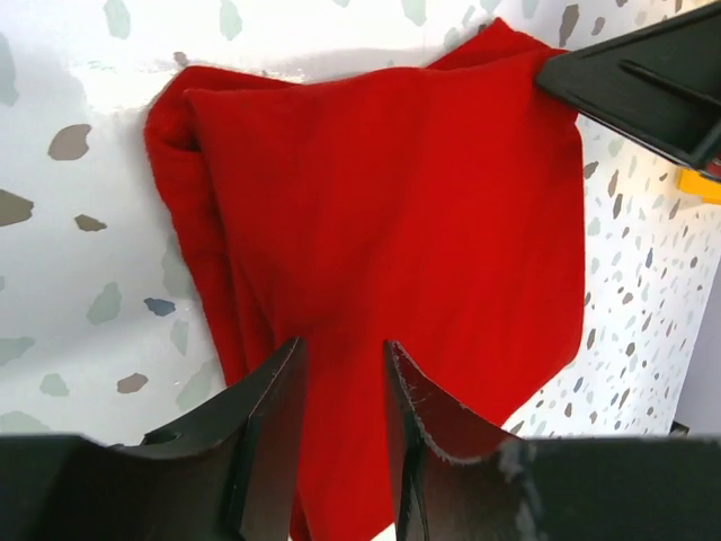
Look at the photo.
Q: Depth to the surface at (176, 90), please.
A: 14.2 cm
Q: Is the point located at (417, 225) or is the surface at (70, 331) the farther one from the camera?
A: The point located at (417, 225)
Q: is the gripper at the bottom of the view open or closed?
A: open, at least partly
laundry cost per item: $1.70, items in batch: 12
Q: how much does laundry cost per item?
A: it costs $1.70 per item.
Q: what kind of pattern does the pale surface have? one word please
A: speckled
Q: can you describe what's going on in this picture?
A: a piece of red fabric lies folded on a pale surface covered in grey and brown specks. black gripper fingers reach in from the bottom, and another black gripper-like part touches the fabric at the upper right. a bit of something yellow shows at the right edge.
